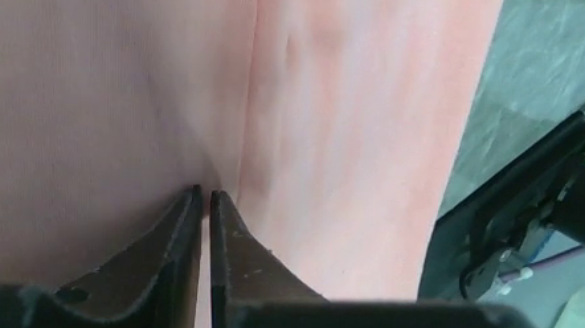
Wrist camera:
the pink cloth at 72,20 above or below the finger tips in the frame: above
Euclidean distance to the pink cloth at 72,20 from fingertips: 6.6 cm
